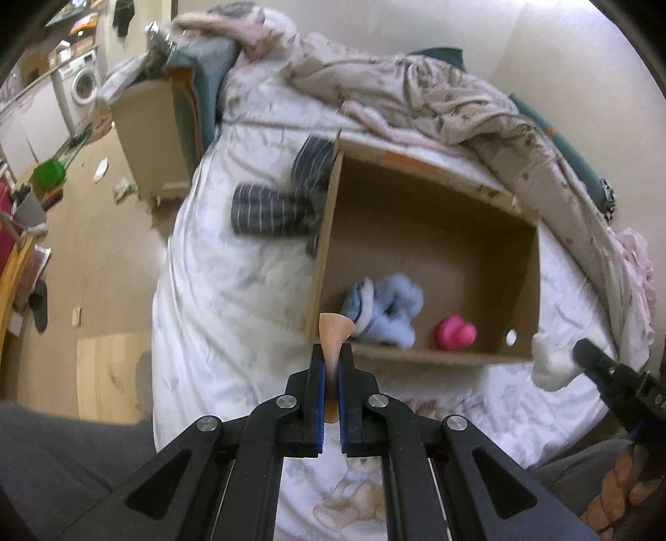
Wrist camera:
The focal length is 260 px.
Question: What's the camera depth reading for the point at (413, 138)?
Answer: 60.7 centimeters

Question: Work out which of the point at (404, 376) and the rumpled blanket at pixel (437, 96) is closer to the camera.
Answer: the point at (404, 376)

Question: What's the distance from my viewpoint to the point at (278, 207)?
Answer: 34.8 centimeters

